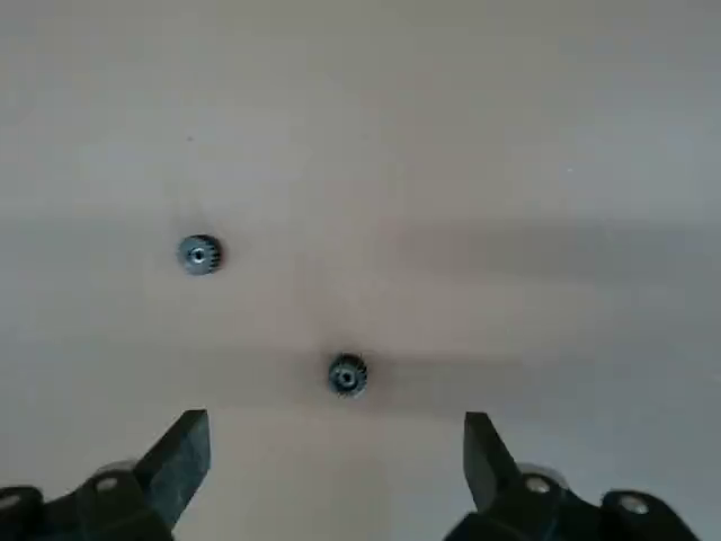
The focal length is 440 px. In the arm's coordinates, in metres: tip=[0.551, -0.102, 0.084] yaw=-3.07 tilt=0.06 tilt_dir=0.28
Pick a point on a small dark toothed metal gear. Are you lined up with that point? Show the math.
Small dark toothed metal gear: pixel (346, 371)
Spot straight below the gripper: (360, 345)
Error right in the picture ≈ -0.007 m
Error up in the picture ≈ -0.013 m
Picture right, in the arm's axes = (cos(yaw), sin(yaw)) = (cos(-3.07), sin(-3.07)) = (-0.997, -0.072)
Picture up, in the arm's axes = (-sin(yaw), cos(yaw)) = (0.072, -0.997)
Move = error right × picture right + error up × picture up = -0.007 × (-0.997, -0.072) + (-0.013) × (0.072, -0.997) = (0.006, 0.013) m
Goal = tip + move = (0.551, -0.102) + (0.006, 0.013) = (0.557, -0.089) m
Length of the move = √(0.006² + 0.013²) = 0.014 m
Lined up (within 0.02 m)? 0.014 < 0.02, so yes
